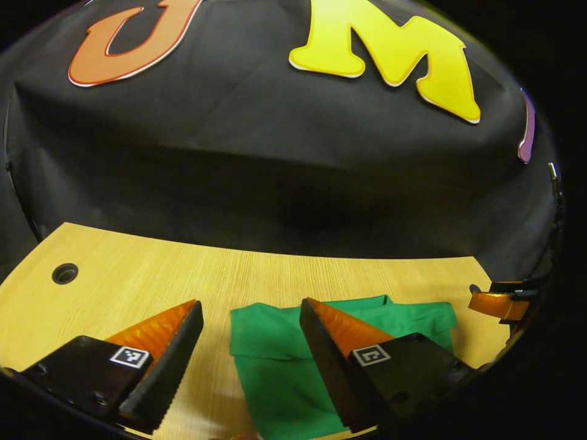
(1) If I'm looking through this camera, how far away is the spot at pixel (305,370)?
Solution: Approximately 16.5cm.
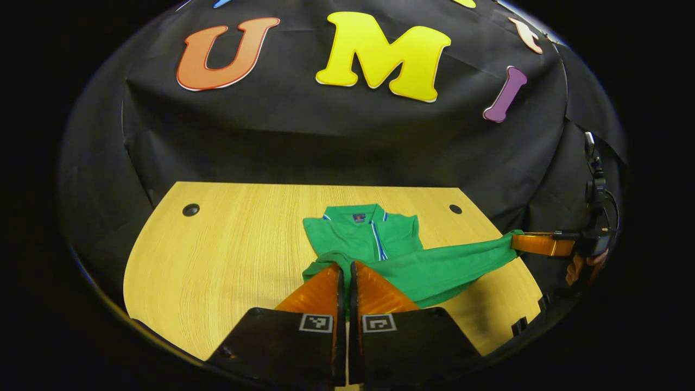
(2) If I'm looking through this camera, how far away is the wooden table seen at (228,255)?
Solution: Approximately 26.3cm.
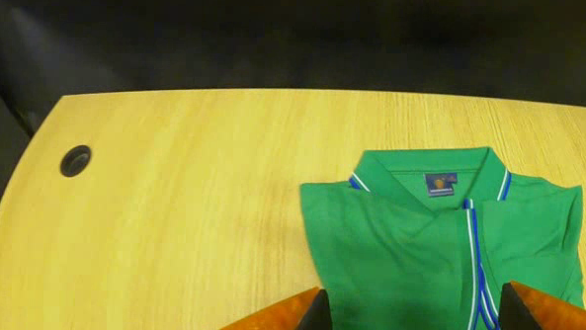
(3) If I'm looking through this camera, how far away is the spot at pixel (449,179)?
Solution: Approximately 26.9cm.
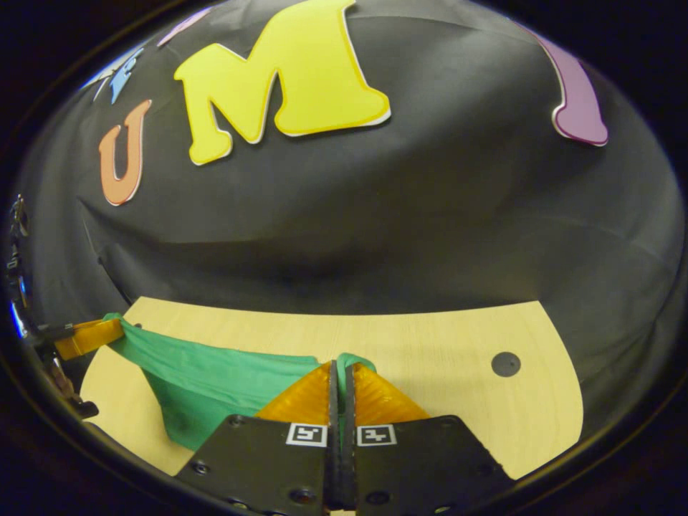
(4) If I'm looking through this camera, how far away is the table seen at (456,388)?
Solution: Approximately 25.7cm.
